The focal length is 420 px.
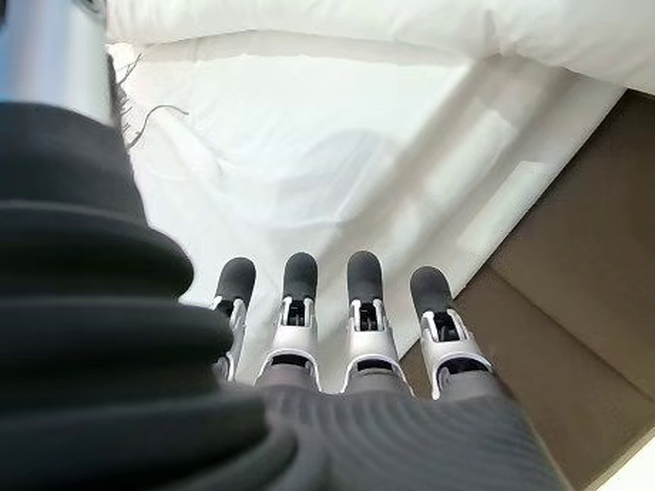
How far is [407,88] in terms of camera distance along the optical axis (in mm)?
379

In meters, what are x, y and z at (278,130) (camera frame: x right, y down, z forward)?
(-0.058, -0.135, 0.487)

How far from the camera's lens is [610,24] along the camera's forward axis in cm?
27.9

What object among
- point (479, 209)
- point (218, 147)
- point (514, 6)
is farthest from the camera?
point (218, 147)

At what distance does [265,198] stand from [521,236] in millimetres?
259

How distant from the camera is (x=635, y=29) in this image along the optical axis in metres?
0.274

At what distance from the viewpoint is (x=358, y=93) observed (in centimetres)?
41.8

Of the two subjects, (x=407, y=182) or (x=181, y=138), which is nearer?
(x=407, y=182)

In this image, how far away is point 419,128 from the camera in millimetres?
365

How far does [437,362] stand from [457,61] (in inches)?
11.88

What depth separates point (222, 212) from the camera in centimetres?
50.4

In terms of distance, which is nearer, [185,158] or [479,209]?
[479,209]

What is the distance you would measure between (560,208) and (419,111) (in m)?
0.161

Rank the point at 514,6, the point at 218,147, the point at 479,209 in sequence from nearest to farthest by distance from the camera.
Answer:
1. the point at 514,6
2. the point at 479,209
3. the point at 218,147

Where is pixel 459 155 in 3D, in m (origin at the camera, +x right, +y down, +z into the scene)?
(0.116, -0.080, 0.383)

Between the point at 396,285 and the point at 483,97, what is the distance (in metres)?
0.188

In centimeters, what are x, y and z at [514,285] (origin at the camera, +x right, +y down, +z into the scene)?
(17.5, 3.7, 41.6)

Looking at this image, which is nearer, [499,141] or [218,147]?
[499,141]

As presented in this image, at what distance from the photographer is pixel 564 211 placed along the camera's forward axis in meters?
0.402

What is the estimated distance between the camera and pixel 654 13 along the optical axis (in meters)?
0.265

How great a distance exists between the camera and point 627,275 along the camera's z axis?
0.366 meters

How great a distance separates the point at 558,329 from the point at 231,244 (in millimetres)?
326

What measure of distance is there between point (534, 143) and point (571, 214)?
0.072 meters
